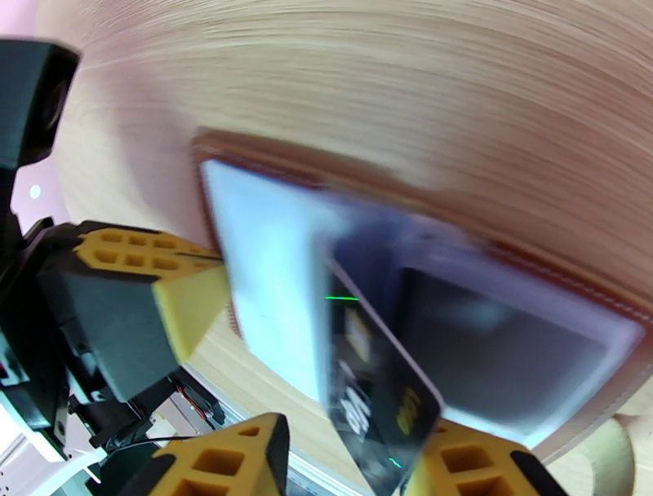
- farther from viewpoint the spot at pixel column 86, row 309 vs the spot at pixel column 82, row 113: The spot at pixel column 82, row 113.
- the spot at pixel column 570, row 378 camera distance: 7 cm.
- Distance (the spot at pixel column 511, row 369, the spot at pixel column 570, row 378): 2 cm.
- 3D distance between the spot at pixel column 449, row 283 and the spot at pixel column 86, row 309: 11 cm.
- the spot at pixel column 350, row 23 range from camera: 6 cm.
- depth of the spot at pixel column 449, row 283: 8 cm.
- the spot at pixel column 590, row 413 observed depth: 7 cm.
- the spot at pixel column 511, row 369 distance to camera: 8 cm.
